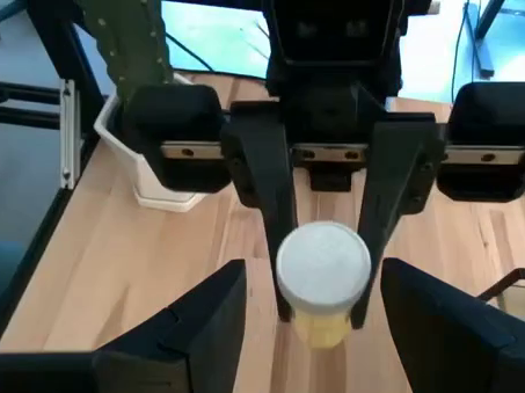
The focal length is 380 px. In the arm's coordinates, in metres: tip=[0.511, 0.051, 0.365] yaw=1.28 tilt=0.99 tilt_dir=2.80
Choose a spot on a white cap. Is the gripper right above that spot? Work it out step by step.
White cap: at (325, 264)
Where the gripper would land: (320, 272)
Error right in the picture ≈ 0.000 m
Error up in the picture ≈ 0.000 m
Picture right, in the arm's axes = (cos(yaw), sin(yaw)) = (cos(1.28), sin(1.28)) = (0.287, 0.958)
Picture up, in the arm's axes = (-sin(yaw), cos(yaw)) = (-0.958, 0.287)
Move = error right · picture right + error up · picture up = 0.000 · (0.287, 0.958) + 0.000 · (-0.958, 0.287) = (0.000, 0.000) m
Target = tip + move = (0.511, 0.051) + (0.000, 0.000) = (0.511, 0.051) m
Length of the move = √(0.000² + 0.000²) = 0.000 m
Lined up (within 0.02 m)? 0.000 < 0.02, so yes
